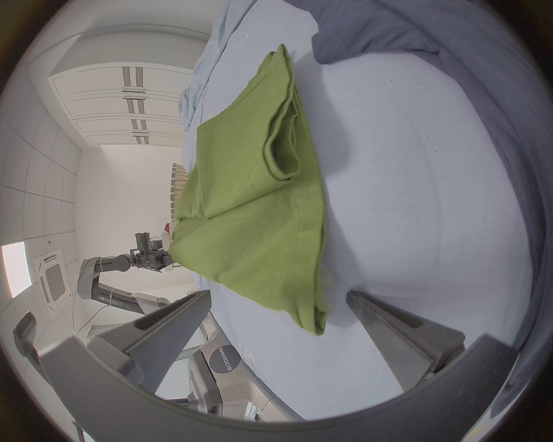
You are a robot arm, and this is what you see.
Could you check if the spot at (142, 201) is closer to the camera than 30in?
no

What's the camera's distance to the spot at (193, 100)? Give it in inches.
23.1in

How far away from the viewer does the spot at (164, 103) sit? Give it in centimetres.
101.2cm

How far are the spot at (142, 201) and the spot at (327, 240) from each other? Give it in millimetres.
3035mm

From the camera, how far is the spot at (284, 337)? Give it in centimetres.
11.9cm

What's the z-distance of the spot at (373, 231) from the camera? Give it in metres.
0.065m

